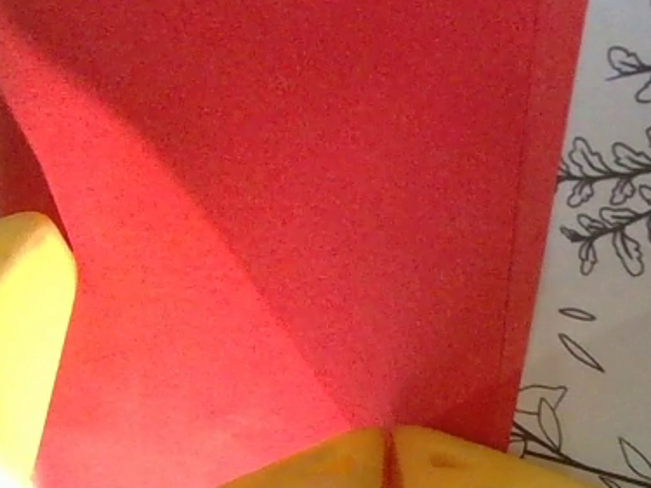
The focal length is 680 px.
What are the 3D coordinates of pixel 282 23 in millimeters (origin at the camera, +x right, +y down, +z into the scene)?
(-5, -28, 85)

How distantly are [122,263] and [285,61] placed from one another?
0.05 m

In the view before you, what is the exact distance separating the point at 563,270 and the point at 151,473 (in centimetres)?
9.5

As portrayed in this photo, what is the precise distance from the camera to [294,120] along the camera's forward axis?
8.8 centimetres

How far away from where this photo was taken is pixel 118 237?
0.12 meters

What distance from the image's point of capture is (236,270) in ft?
0.34

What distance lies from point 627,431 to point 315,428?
0.05 meters

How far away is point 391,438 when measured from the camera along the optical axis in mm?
93

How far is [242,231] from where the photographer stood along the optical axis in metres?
0.10

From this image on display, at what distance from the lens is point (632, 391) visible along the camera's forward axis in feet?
0.23

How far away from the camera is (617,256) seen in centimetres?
6.7

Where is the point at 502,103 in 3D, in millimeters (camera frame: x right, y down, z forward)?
(19, -15, 70)

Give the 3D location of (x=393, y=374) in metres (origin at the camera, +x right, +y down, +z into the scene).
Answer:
(0.009, 0.017, 0.091)

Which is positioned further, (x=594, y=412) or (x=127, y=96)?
(x=127, y=96)

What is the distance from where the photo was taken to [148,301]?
0.12 meters

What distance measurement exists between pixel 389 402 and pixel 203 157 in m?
0.04

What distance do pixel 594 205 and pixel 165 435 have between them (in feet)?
0.30

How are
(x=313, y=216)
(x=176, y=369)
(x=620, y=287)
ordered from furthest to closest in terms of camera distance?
1. (x=176, y=369)
2. (x=313, y=216)
3. (x=620, y=287)

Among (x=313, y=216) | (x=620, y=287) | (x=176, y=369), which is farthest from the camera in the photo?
(x=176, y=369)

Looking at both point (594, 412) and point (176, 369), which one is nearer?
point (594, 412)

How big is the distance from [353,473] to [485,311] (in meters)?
0.02

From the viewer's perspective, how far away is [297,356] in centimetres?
10.1

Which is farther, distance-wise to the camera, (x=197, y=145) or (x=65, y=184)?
(x=65, y=184)
